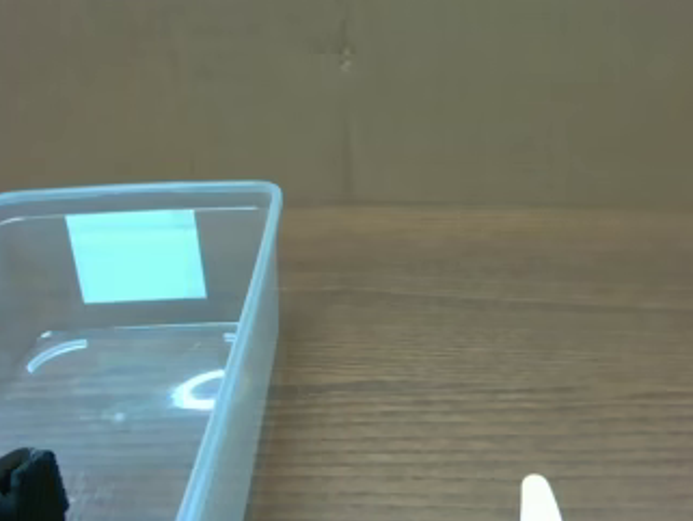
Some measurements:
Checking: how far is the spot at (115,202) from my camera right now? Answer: 44.2 cm.
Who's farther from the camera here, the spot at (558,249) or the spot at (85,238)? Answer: The spot at (558,249).
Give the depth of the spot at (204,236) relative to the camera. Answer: 45.0 cm.
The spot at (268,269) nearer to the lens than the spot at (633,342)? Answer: Yes.
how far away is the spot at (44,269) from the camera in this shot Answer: 46.2 cm.
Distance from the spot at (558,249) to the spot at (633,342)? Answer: 12.9 cm.
